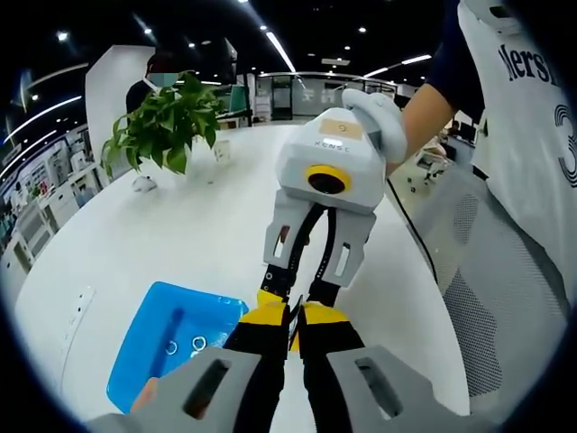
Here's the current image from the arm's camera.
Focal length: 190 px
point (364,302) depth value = 0.21 m
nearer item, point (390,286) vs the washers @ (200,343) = The washers @ (200,343)
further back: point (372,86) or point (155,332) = Point (372,86)
